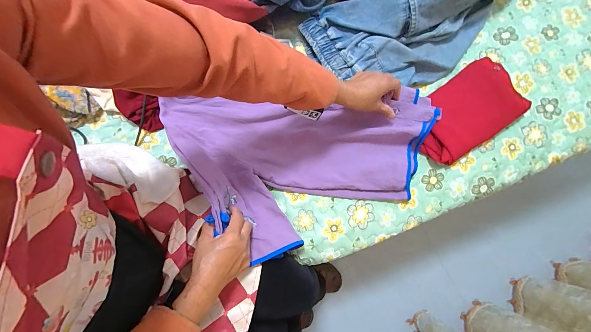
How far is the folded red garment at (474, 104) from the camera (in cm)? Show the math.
Opposite edges: (419, 149), (510, 79)
Real size ≈ 23.8 cm
Size in pixels = √((510 - 419)² + (149 - 79)²) = 115 px
Focal length ≈ 260 px
Distance from the camera = focal length · real size / size in pixels = 260 · 23.8 / 115 = 53.8 cm
